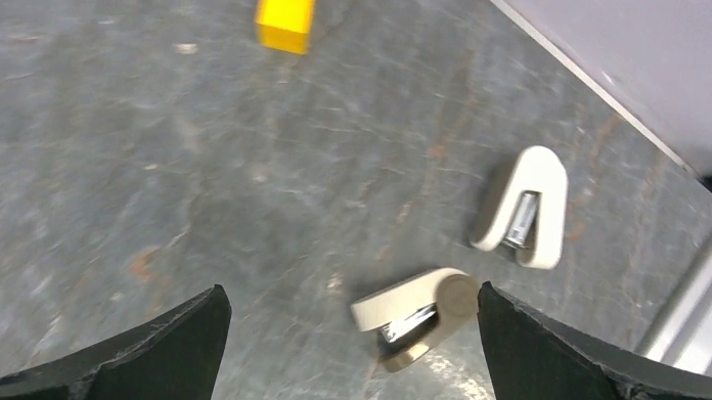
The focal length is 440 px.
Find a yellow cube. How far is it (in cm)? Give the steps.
Location: (294, 28)
Edge pixels: (255, 21), (310, 27)
Span in pixels = √((310 − 255)² + (27 − 21)²) = 55 px
Real span ≈ 2.9 cm
Distance = focal length × real span / span in pixels = 440 × 2.9 / 55 = 23.2 cm
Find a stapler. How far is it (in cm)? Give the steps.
Location: (520, 220)
Edge pixels: (515, 247), (549, 150)
Span in pixels = √((549 − 515)² + (247 − 150)²) = 103 px
Real span ≈ 5.8 cm
Distance = focal length × real span / span in pixels = 440 × 5.8 / 103 = 24.8 cm
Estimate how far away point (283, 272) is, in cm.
25.0
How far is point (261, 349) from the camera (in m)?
0.246
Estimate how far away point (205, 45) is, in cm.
25.1
